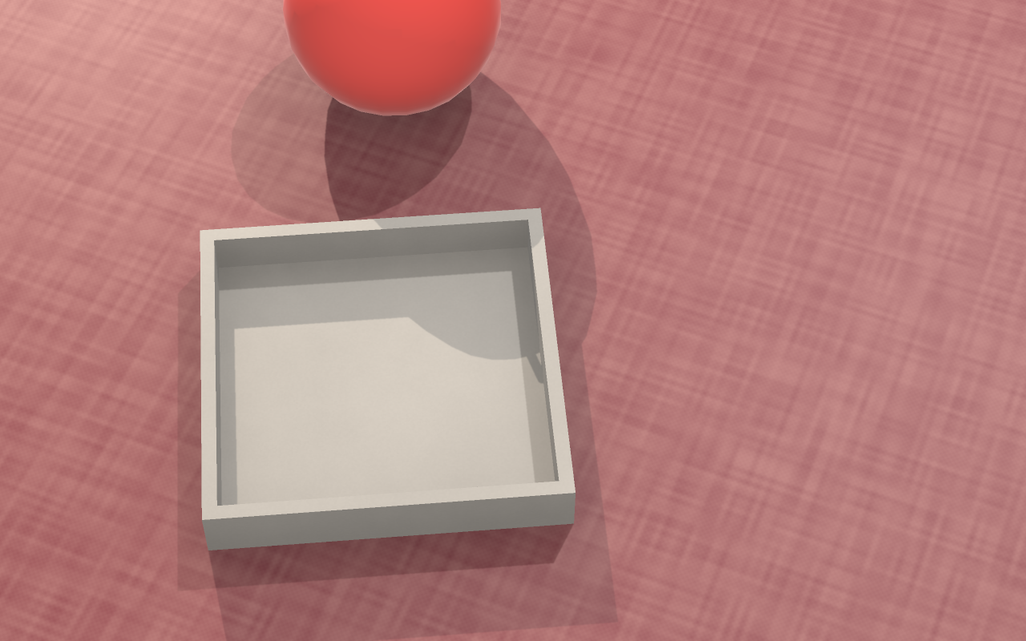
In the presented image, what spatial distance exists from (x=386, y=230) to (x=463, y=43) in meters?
0.063

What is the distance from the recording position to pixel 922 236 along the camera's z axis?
2.235 feet

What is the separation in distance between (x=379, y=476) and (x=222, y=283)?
0.277 ft

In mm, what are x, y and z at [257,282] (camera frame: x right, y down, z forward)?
(-77, -11, 666)

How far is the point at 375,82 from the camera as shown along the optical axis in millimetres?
672

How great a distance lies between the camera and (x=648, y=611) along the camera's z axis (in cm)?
60.4

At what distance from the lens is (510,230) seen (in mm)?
667

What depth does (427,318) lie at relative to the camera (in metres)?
0.658

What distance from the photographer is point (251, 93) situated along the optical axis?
71.5 cm

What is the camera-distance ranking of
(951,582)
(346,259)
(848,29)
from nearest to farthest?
(951,582), (346,259), (848,29)

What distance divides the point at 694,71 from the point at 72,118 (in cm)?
20.1

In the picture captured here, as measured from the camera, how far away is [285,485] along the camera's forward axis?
62.3 cm

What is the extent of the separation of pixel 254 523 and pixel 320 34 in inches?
6.16

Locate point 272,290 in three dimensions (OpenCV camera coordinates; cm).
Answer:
(-7.2, -0.9, 66.4)

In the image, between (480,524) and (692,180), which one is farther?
(692,180)

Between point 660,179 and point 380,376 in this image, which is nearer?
point 380,376

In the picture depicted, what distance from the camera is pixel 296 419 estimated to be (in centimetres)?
63.7

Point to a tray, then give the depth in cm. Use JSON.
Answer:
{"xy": [380, 380], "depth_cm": 64.5}
